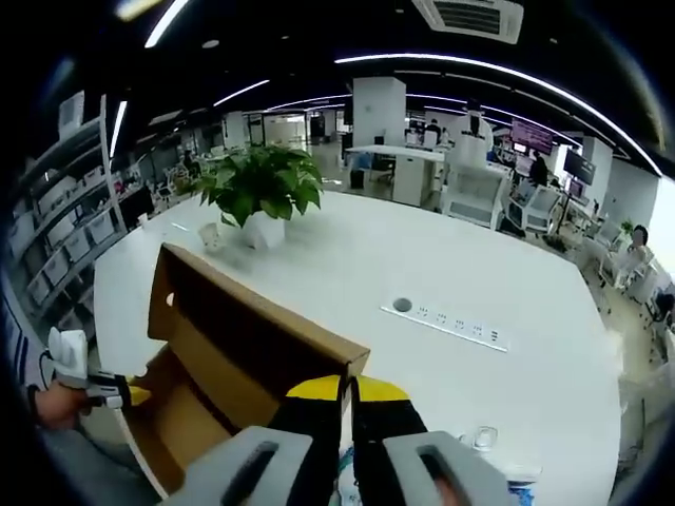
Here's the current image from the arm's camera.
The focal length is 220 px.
(1) what's the real distance the spot at pixel x=227, y=139 to the spot at pixel x=462, y=319
(in centimetres)
Solution: Around 671cm.
(2) How far from the camera would you say the spot at pixel x=406, y=182 is in centimetres?
Solution: Around 289cm.
(3) Determine the distance from the spot at pixel x=306, y=139 to the spot at pixel x=380, y=188. (in centimetres)
Solution: Around 315cm.
(4) If I'm looking through this camera, how far away is the spot at pixel x=306, y=139 in centimetres?
Solution: Around 528cm.
(5) Is the distance from the camera to the spot at pixel x=462, y=319 smaller than the distance from the camera to the spot at pixel x=227, y=139?
Solution: Yep.
